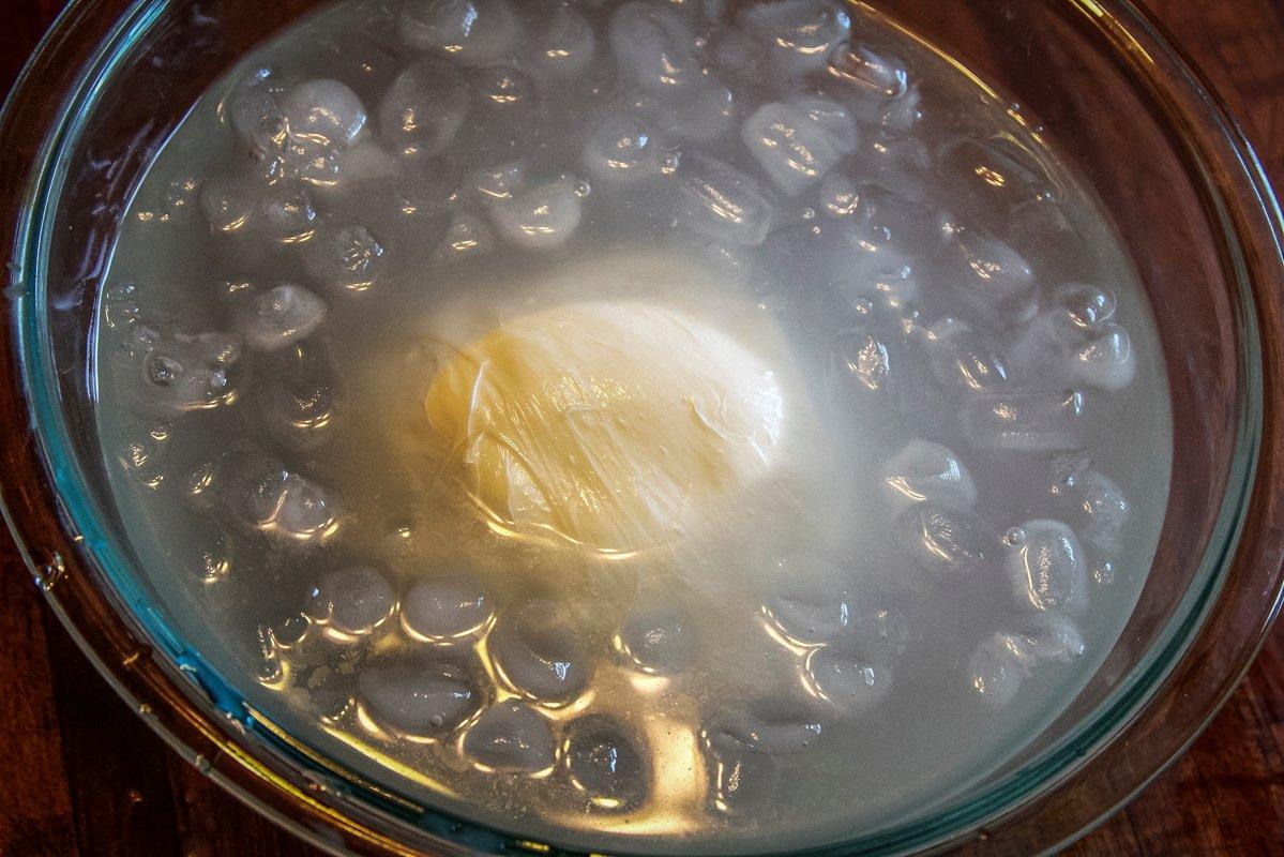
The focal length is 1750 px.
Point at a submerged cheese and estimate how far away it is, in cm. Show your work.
Pixel: (607, 422)
Endpoints: (427, 417), (782, 426)
Size in the image = √((782 - 427)² + (426 - 417)²) = 355 px
Physical size ≈ 8.2 cm
Distance = focal length · physical size / size in the image = 1750 · 8.2 / 355 = 40.4 cm
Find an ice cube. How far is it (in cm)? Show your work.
Pixel: (418, 695)
Endpoints: (357, 687), (479, 704)
Size in the image = √((479 - 357)² + (704 - 687)²) = 123 px
Physical size ≈ 2.6 cm
Distance = focal length · physical size / size in the image = 1750 · 2.6 / 123 = 37.0 cm
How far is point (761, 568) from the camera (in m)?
0.394
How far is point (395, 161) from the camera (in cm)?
43.1
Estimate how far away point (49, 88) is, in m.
0.402
